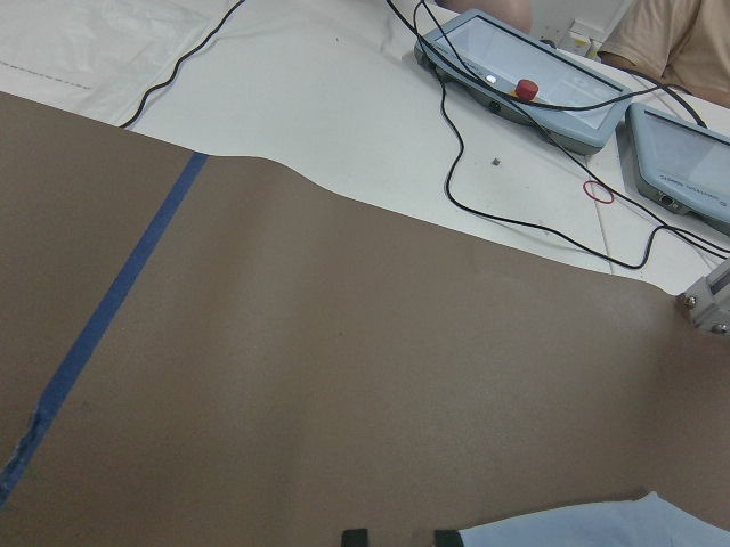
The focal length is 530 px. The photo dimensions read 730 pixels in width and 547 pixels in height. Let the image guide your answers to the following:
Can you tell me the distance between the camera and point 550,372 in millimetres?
325

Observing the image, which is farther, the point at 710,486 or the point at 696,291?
the point at 696,291

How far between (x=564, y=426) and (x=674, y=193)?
0.500 m

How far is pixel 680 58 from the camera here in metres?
1.141

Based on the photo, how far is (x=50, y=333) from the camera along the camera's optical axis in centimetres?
25.7

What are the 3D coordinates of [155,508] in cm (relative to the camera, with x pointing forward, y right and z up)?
(22.0, -8.7, -9.7)

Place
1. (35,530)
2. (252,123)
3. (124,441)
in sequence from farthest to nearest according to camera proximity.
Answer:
1. (252,123)
2. (124,441)
3. (35,530)

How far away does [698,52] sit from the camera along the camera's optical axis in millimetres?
1112

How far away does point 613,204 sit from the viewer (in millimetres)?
668

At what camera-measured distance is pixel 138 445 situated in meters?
0.235

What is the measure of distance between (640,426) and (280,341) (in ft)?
0.719

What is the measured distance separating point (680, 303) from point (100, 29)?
66.8 centimetres

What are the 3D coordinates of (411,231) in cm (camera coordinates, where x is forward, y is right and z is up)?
(37.3, 3.2, 3.1)

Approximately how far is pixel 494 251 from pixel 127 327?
9.71 inches

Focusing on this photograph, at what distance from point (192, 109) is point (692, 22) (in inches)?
42.14

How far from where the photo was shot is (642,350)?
1.175 ft

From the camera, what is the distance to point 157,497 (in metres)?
0.224

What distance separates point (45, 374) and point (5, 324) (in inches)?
1.39

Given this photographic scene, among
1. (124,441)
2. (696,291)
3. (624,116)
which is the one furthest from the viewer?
(624,116)

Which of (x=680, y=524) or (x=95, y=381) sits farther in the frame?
(x=680, y=524)

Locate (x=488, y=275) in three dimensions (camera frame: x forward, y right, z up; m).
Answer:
(0.366, 0.085, 0.001)

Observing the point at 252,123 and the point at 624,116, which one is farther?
the point at 624,116

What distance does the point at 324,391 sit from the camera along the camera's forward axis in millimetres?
276
